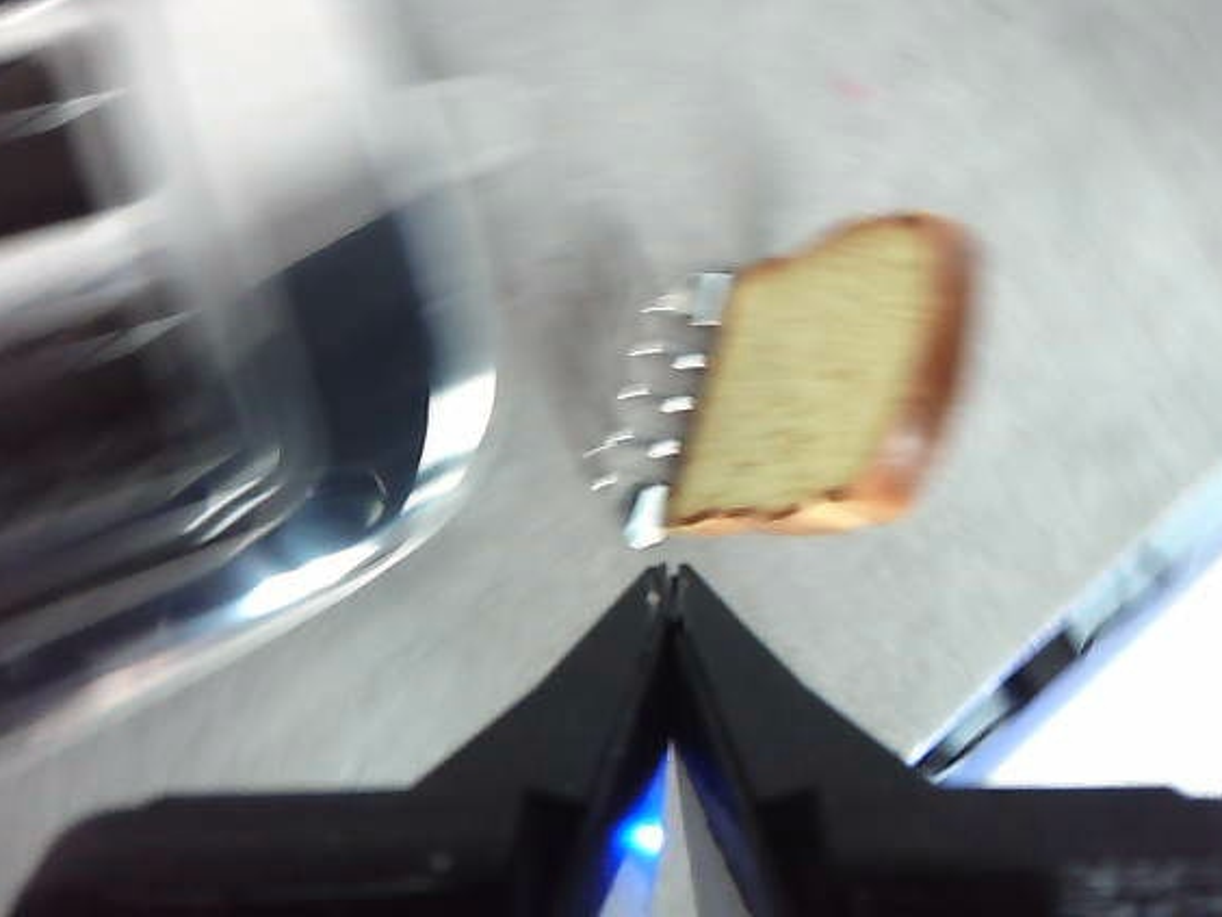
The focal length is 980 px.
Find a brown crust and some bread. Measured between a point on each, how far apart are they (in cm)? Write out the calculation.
Brown crust: pixel (880, 493), depth ≈ 28.4 cm
Bread: pixel (876, 380), depth ≈ 29.4 cm
Gap in the image plane ≈ 3.3 cm
Depth gap = 29.4 − 28.4 = 1.0 cm
Total distance = √(gap in the image plane² + depth gap²) = √(3.3² + 1.0²) = 3.4 cm
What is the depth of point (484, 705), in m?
0.365
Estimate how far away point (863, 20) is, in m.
0.451
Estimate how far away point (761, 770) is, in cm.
8.1
